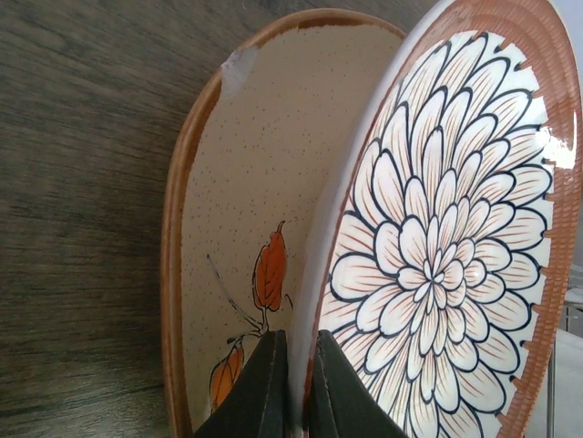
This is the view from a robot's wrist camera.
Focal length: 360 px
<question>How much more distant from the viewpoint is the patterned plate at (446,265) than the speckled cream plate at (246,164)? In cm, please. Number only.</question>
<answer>6.2</answer>
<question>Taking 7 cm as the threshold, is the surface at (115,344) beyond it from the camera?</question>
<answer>yes</answer>
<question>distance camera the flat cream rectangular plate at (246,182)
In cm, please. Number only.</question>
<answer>10.7</answer>
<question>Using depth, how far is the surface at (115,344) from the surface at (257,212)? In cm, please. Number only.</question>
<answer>5.3</answer>
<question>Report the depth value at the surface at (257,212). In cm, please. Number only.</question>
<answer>10.9</answer>
